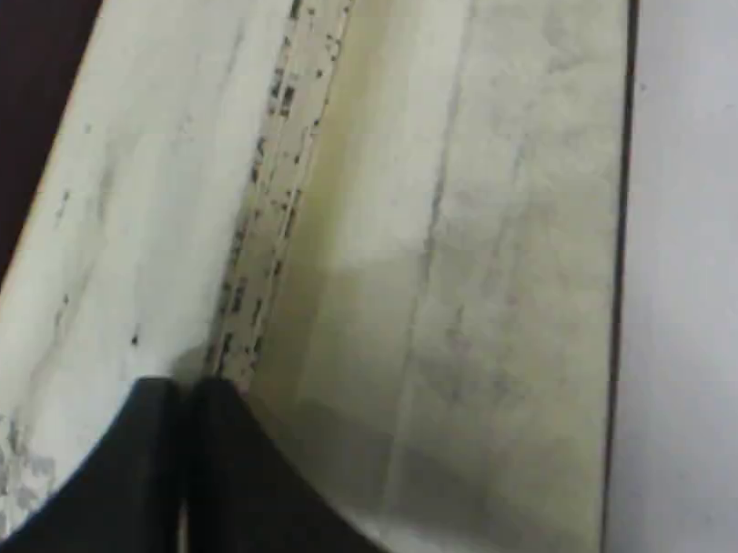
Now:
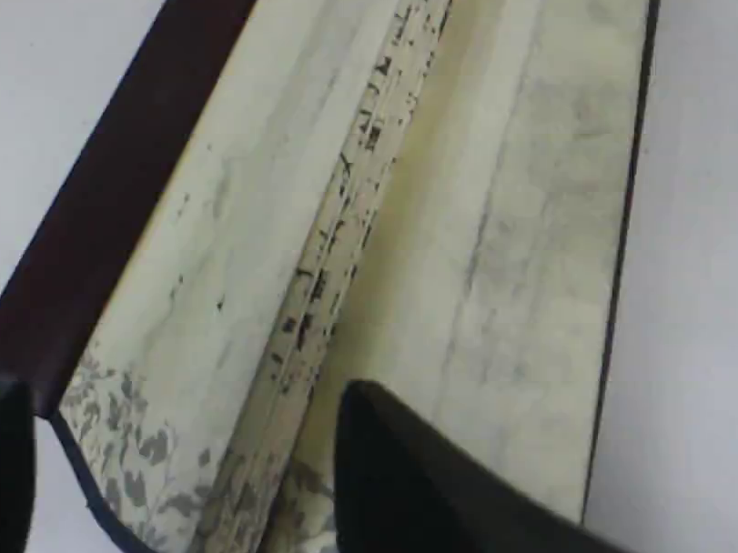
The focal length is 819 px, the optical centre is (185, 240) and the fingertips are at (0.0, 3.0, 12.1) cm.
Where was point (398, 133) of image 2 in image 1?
[318, 88]
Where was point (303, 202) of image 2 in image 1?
[220, 199]
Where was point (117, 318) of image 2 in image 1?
out of view
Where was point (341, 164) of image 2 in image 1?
[258, 143]
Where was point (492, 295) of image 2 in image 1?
[458, 287]
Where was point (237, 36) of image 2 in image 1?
out of view
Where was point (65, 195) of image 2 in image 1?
out of view
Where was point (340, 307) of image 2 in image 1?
[264, 317]
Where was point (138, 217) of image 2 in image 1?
[12, 222]
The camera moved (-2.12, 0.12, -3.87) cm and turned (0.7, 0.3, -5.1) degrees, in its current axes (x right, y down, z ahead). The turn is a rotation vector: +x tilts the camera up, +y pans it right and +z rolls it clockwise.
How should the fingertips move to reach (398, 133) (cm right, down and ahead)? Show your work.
Same point in image 1: (318, 88)
Lens distortion: small
Corrected for the turn = (318, 88) rotated by (-0.7, -0.3, 5.1) degrees = (326, 111)
Disparity in x = 326 − 398 = -72 px
Pixels from centre = 326 − 185 = 141 px
Depth = (focal length × move right − pixels from centre × move ahead) ÷ disparity = (819 × (-2.12) − 141 × (-3.87)) ÷ (-72) = (-1736.28 − (-545.67)) ÷ (-72) = -1190.61 ÷ (-72) = 16.5 cm
Right of the camera = (x − centre x) × depth ÷ focal length = (398 − 185) × 16.5 ÷ 819 = 4.3 cm
Down from the camera = (y − centre y) × depth ÷ focal length = (133 − 240) × 16.5 ÷ 819 = -2.2 cm
From the fingertips = (right, down, depth) − fingertips = (4.3, -2.2, 16.5) − (0.0, 3.0, 12.1) = (4.3, -5.2, 4.4) cm
Between the fingers? no
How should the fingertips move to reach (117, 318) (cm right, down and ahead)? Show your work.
Same point in image 1: out of view, so can't triangulate
Estimated depth ≈ 18.3 cm
Right of the camera = (x − centre x) × depth ÷ focal length = (117 − 185) × 18.3 ÷ 819 = -1.5 cm
Down from the camera = (y − centre y) × depth ÷ focal length = (318 − 240) × 18.3 ÷ 819 = 1.7 cm
From the fingertips = (right, down, depth) − fingertips = (-1.5, 1.7, 18.3) − (0.0, 3.0, 12.1) = (-1.5, -1.3, 6.2) cm
Between the fingers? no
